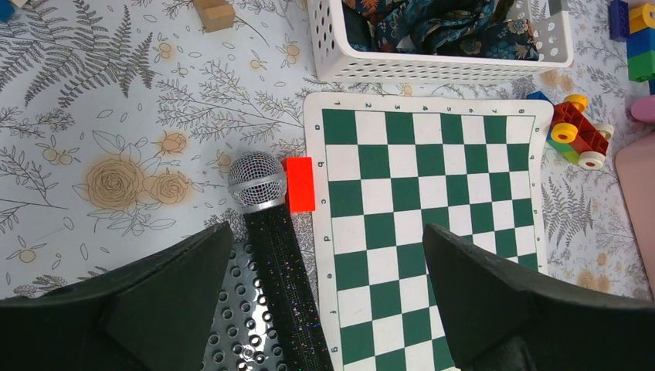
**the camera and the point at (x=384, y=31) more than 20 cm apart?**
Yes

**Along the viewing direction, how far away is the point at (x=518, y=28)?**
37.6 cm

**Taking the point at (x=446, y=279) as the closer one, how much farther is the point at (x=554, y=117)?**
31.2 cm

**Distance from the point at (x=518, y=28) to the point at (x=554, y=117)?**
13.3 cm

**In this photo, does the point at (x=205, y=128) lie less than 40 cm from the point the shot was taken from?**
Yes

